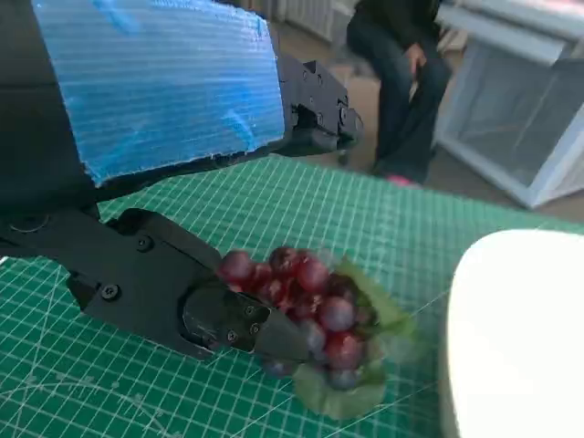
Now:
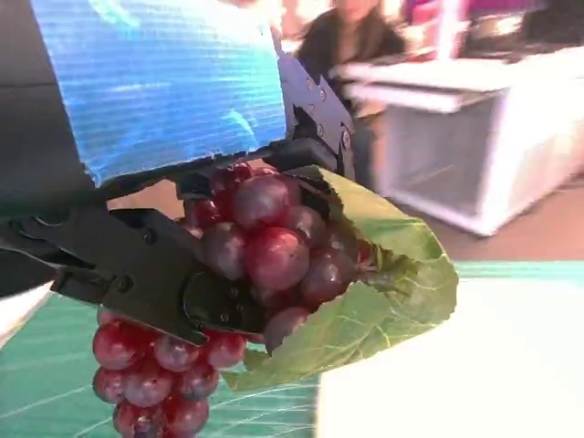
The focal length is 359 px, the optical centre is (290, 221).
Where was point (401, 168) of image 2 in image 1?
[464, 115]
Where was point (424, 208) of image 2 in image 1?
[475, 164]
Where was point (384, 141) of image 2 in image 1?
[454, 81]
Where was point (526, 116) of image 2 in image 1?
out of view
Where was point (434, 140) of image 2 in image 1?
[513, 93]
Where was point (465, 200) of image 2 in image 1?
[526, 166]
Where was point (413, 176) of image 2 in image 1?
[475, 127]
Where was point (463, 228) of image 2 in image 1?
[508, 194]
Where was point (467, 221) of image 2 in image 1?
[518, 187]
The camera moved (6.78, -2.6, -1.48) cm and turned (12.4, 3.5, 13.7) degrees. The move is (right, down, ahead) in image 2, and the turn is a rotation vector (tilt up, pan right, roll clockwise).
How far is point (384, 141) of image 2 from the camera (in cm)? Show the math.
Match in image 1: (454, 81)
Lens distortion: small
Corrected for the turn = (454, 81) rotated by (-12.4, -3.5, -13.7) degrees = (393, 138)
Parallax in x = 393 - 384 = 9 px, too small to triangulate
Depth ≈ 210.4 cm
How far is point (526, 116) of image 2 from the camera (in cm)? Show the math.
Match in image 1: out of view, so can't triangulate
Depth ≈ 154.5 cm
